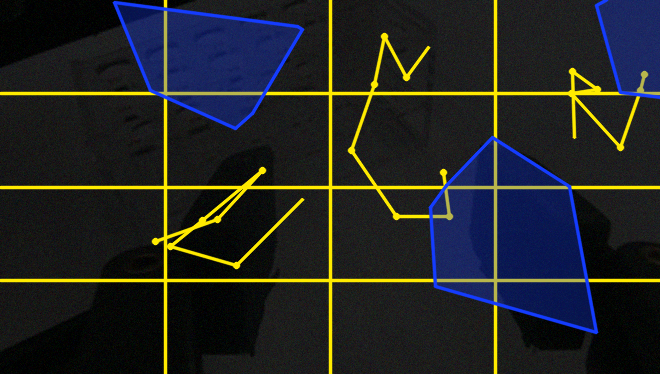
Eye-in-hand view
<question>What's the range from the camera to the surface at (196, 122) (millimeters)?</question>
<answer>Roughly 186 millimeters</answer>
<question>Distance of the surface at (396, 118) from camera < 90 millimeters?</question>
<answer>No</answer>
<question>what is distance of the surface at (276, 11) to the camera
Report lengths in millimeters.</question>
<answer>Roughly 233 millimeters</answer>
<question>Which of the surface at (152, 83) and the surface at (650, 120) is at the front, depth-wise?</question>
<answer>The surface at (152, 83)</answer>
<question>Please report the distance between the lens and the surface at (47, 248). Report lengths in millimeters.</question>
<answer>Roughly 237 millimeters</answer>
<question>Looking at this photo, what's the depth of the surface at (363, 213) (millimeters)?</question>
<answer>Roughly 229 millimeters</answer>
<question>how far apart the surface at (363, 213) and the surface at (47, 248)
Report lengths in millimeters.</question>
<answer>Roughly 163 millimeters</answer>
